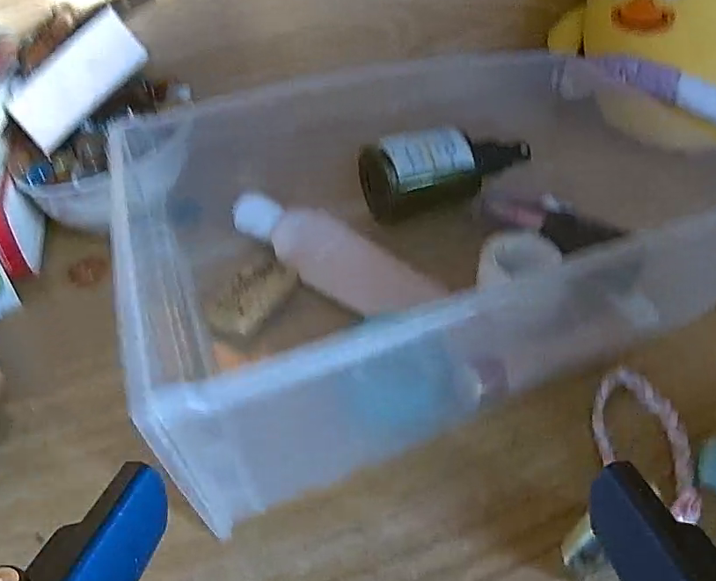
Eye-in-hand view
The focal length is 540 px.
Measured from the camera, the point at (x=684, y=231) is 6 in away.
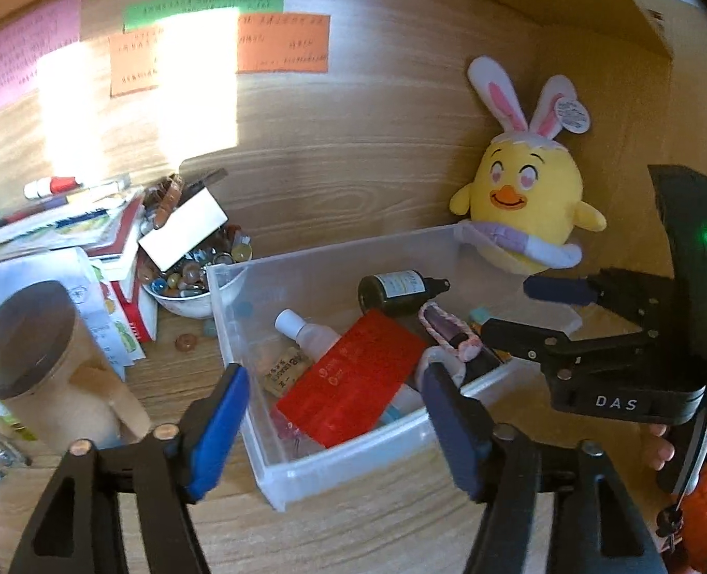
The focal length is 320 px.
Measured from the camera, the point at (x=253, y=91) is 10 in away.
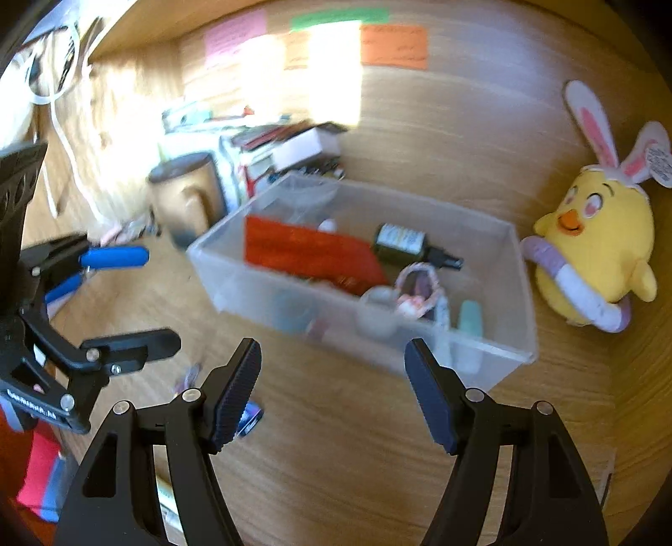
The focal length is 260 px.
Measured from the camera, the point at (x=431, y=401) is 3 in away.
